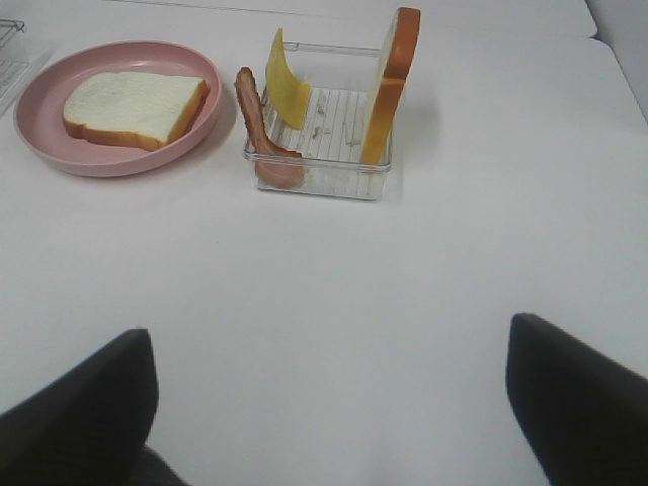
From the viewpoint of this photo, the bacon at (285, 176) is 46.5 cm away.
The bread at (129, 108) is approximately 13.0 cm in width.
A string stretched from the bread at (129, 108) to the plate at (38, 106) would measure 10.4 cm.
